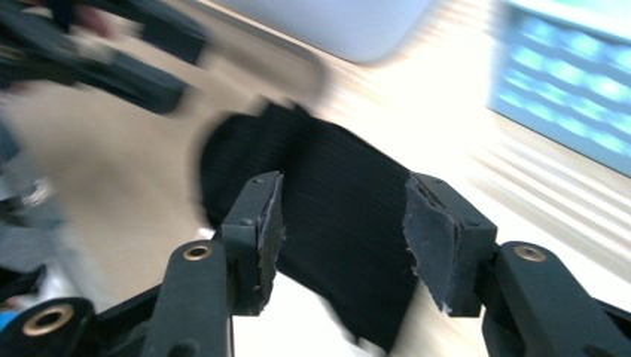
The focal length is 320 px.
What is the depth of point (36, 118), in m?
0.31
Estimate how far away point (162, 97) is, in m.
0.15
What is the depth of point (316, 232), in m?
0.18
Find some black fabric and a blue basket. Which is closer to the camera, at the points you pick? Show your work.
Black fabric: at (344, 256), depth ≈ 17.6 cm
Blue basket: at (561, 88), depth ≈ 13.6 cm
Compare the depths: 13.6 < 17.6
Closer: blue basket
